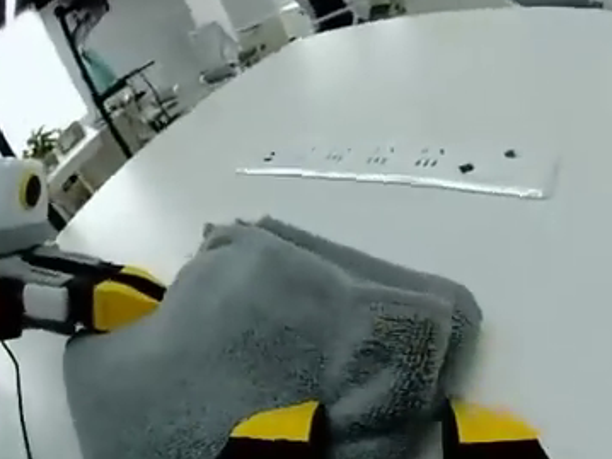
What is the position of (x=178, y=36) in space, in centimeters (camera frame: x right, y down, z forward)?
(-173.9, -243.7, 397.9)

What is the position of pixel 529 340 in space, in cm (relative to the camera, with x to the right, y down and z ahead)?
(9.3, 4.7, 12.6)

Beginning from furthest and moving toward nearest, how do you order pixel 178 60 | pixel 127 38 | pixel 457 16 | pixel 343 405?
pixel 178 60
pixel 127 38
pixel 457 16
pixel 343 405

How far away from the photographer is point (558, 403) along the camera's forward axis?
10.2 centimetres

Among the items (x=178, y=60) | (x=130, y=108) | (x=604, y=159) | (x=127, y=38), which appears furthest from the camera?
(x=178, y=60)

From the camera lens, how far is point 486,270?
6.41 inches

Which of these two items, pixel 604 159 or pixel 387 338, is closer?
pixel 387 338

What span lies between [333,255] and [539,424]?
120 mm

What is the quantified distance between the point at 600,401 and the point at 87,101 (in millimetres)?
4797

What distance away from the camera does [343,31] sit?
0.793 meters

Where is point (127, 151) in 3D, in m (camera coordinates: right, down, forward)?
(-0.993, -0.428, 1.780)

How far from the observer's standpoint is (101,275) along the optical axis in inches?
8.92

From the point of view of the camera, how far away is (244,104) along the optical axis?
0.585 m

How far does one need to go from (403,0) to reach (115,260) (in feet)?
9.117

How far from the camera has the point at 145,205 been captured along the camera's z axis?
44.4 centimetres

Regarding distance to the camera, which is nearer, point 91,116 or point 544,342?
point 544,342

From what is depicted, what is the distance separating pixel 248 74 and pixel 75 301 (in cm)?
74.9

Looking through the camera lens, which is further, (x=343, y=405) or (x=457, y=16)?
(x=457, y=16)

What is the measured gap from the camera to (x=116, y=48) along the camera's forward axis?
3.570 m

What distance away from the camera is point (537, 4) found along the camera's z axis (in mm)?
1408

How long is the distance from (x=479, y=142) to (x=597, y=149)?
9.0 cm

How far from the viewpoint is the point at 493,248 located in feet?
0.560

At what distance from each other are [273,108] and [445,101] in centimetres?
26.2
